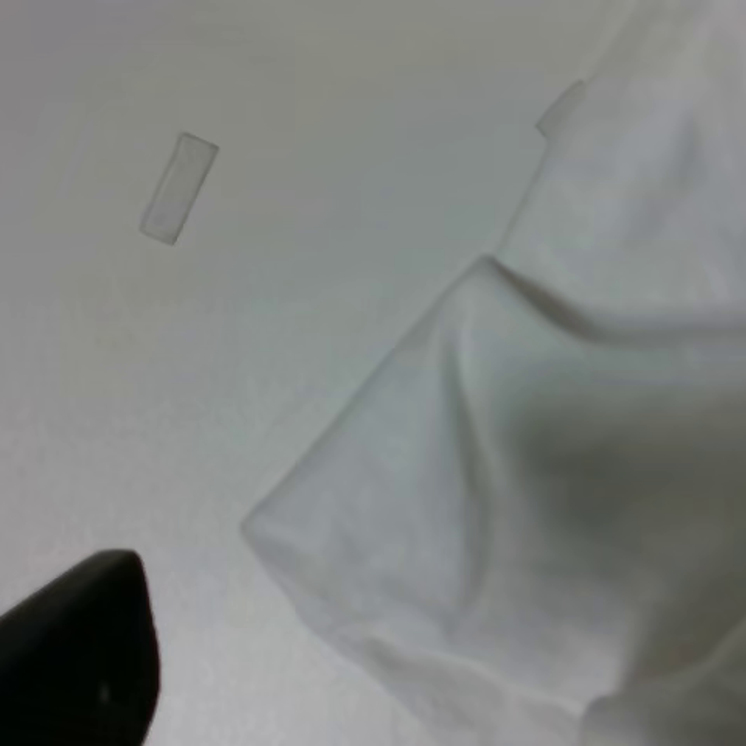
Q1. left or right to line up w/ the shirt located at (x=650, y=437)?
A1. right

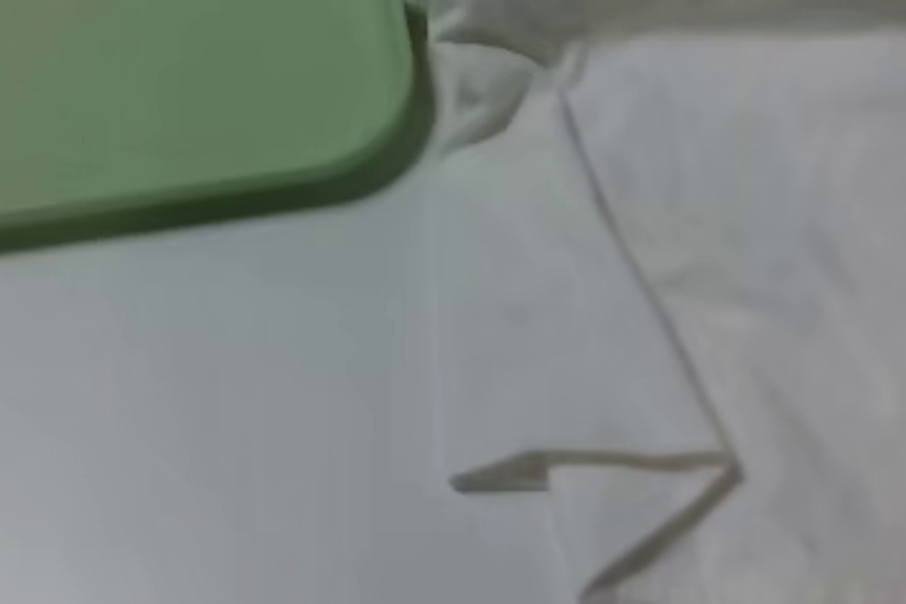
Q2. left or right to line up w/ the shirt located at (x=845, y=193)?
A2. right

